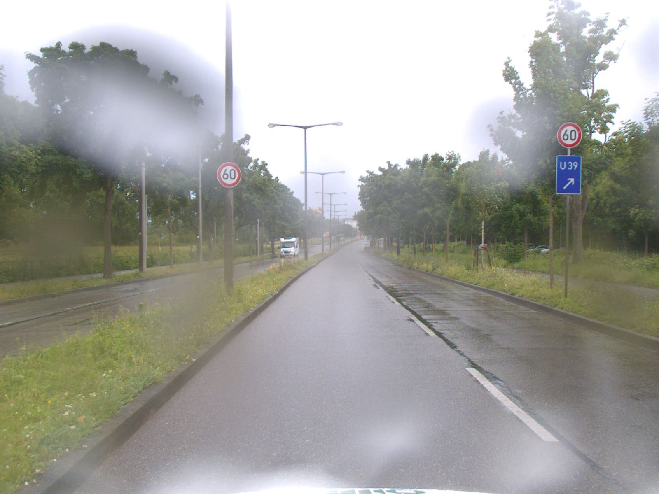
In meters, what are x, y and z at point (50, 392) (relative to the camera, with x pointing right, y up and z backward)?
(-2.47, -1.23, -5.91)

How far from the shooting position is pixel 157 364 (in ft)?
22.4

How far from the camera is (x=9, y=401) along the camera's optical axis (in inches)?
225

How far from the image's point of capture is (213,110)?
16231 millimetres

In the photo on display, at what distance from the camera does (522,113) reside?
16430mm

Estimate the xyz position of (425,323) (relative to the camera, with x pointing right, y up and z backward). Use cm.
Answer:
(184, -141, -1277)

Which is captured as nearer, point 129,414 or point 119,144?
point 129,414

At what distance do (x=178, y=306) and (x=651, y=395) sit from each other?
7.97 meters

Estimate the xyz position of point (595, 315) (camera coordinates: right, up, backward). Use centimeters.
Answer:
(534, -131, -1329)

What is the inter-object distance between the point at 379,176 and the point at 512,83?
5414 cm

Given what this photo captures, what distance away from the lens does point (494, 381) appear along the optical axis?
747 cm

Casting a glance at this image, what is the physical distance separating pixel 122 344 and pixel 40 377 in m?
1.90

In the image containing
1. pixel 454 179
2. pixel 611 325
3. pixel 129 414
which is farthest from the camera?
pixel 454 179

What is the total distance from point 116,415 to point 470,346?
615 centimetres

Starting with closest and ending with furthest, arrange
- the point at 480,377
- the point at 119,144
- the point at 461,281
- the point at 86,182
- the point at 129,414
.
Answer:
1. the point at 129,414
2. the point at 480,377
3. the point at 461,281
4. the point at 119,144
5. the point at 86,182

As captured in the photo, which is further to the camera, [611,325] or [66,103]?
[66,103]

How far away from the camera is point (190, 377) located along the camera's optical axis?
7.17m

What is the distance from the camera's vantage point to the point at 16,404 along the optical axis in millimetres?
5349

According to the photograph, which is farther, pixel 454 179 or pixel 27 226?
pixel 27 226

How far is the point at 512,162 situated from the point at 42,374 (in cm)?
1275

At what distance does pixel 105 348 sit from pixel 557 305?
11.2 m

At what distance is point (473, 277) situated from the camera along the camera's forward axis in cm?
2596

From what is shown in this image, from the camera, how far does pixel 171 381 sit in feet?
21.8
